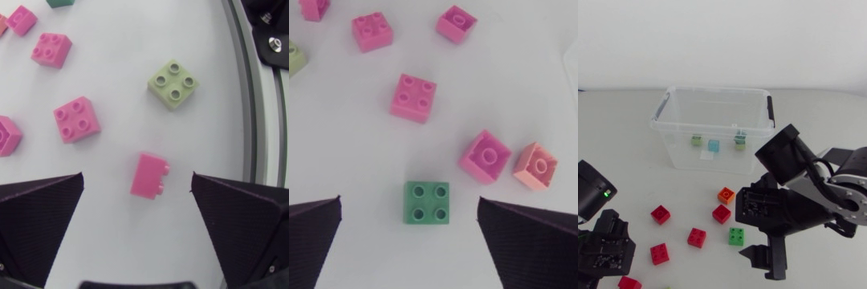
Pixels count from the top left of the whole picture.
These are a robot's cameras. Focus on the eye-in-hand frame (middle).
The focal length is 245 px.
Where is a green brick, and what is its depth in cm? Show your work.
Pixel: (426, 201)
Opposite edges: (404, 202), (448, 202)
Apparent span = 448 - 404 = 44 px
Real span ≈ 3.2 cm
Depth = focal length · real span / apparent span = 245 · 3.2 / 44 = 17.8 cm
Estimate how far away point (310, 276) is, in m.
0.075
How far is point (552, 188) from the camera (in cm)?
21.3
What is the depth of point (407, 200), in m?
0.170
